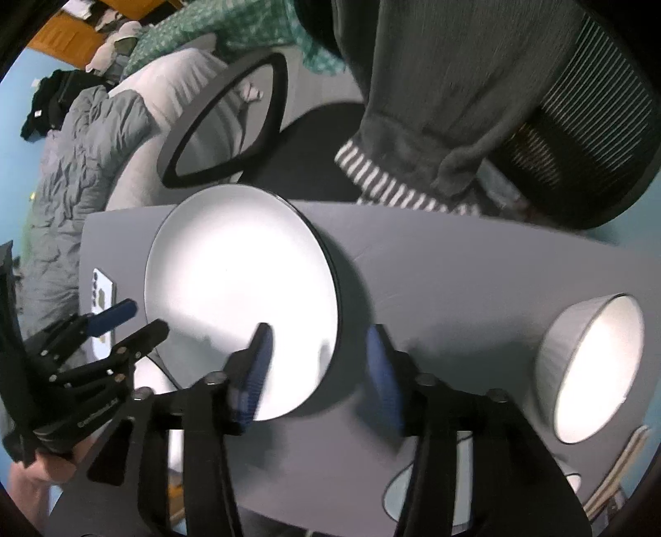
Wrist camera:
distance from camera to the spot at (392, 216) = 17.3 cm
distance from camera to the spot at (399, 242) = 17.2 cm
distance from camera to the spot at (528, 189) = 24.5 cm
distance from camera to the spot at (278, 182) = 43.0 cm
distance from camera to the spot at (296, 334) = 16.9 cm
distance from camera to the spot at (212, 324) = 19.4 cm
